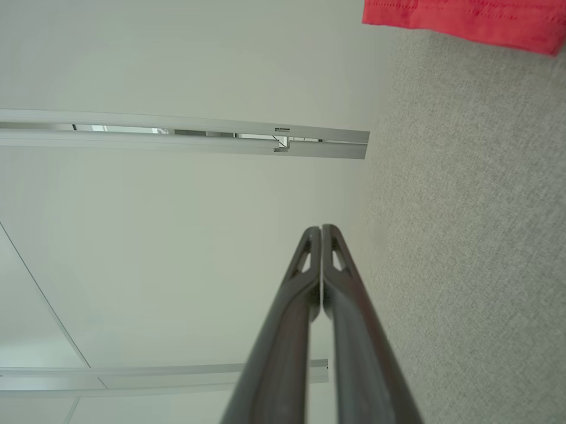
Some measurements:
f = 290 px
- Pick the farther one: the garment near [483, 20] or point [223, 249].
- Point [223, 249].
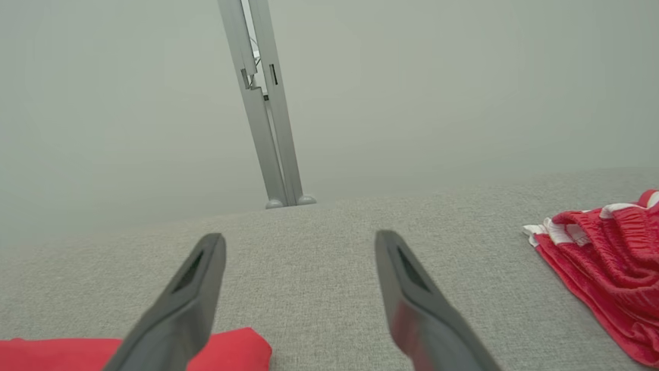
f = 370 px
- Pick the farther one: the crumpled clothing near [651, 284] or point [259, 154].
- Point [259, 154].
